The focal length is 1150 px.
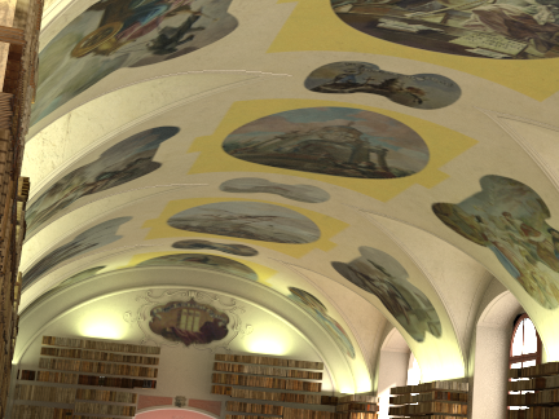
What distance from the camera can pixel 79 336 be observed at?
35.5 meters

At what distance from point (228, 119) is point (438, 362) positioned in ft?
40.6

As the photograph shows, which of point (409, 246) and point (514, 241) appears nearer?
point (514, 241)

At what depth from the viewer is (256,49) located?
15.9 m

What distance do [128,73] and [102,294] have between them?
21.8 metres

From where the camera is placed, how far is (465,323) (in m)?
27.8

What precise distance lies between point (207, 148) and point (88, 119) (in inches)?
160

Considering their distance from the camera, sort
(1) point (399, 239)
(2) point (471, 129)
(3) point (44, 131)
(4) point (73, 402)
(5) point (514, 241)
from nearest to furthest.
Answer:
(3) point (44, 131)
(2) point (471, 129)
(5) point (514, 241)
(1) point (399, 239)
(4) point (73, 402)

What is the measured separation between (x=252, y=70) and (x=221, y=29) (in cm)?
235

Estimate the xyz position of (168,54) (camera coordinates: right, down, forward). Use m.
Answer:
(-1.39, -1.97, 14.83)

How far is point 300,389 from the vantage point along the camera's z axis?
3575 cm

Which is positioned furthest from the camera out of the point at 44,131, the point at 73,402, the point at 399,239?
the point at 73,402

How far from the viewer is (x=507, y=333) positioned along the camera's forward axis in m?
27.8

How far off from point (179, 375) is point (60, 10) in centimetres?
2619

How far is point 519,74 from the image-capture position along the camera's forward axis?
16.3m

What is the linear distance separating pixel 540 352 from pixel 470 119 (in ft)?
30.5

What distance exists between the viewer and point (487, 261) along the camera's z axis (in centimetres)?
2392

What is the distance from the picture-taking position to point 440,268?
2699 cm

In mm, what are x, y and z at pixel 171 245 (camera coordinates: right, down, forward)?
(-2981, 990, 32725)

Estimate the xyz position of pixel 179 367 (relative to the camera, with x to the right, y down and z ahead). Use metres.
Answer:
(-3.03, 4.86, 35.92)

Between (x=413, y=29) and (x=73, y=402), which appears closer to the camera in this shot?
(x=413, y=29)

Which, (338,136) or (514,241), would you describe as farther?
(514,241)

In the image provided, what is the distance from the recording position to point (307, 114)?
64.5ft
